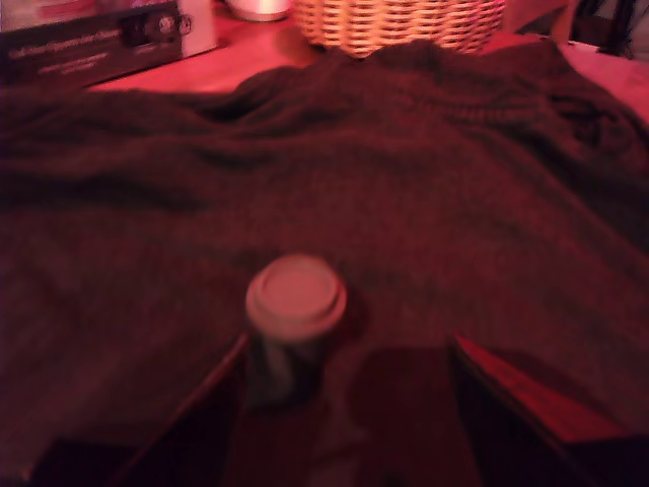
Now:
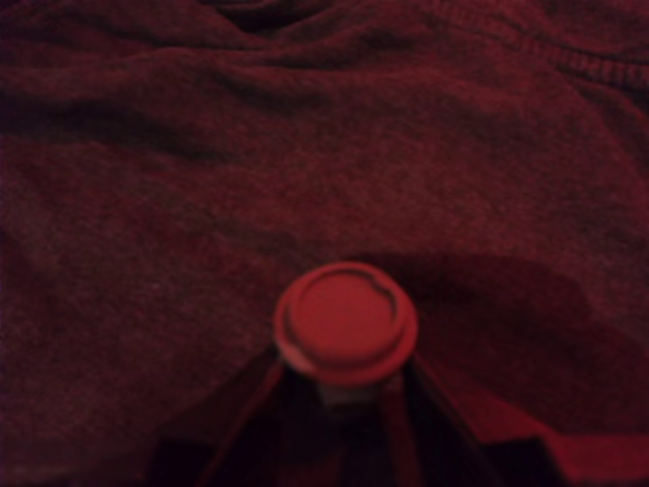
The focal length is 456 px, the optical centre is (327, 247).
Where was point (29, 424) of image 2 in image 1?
[65, 381]
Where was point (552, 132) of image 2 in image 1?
[442, 161]
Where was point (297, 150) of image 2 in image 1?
[256, 194]
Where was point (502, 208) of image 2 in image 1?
[411, 216]
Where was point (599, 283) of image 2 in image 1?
[487, 258]
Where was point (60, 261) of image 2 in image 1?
[82, 282]
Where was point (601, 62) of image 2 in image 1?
[477, 110]
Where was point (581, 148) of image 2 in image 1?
[465, 169]
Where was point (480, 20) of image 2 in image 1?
[385, 94]
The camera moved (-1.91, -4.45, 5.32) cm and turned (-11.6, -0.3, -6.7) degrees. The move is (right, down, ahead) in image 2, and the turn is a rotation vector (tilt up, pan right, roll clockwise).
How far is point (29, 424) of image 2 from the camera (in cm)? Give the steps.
In image 1: (65, 381)
Lens distortion: small
With the camera's turn undone = (65, 381) rotated by (11.6, 0.3, 6.7) degrees = (68, 255)
Disparity in y = 255 - 424 = -169 px
Pixels from centre = 255 - 247 = 8 px
Depth = (focal length * move down - pixels from centre * move ahead) / disparity = (456 * (-4.45) - 8 * 5.32) / (-169) = (-2029.2 - 42.56) / (-169) = -2071.76 / (-169) = 12.3 cm
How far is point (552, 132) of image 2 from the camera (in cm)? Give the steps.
In image 1: (442, 161)
Lens distortion: small
With the camera's turn undone = (442, 161) rotated by (11.6, 0.3, 6.7) degrees = (467, 76)
Disparity in x = 467 - 552 = -85 px
Pixels from centre = 467 - 327 = 140 px
Depth = (focal length * move right - pixels from centre * move ahead) / disparity = (456 * (-1.91) - 140 * 5.32) / (-85) = (-870.96 - 744.8) / (-85) = -1615.76 / (-85) = 19.0 cm
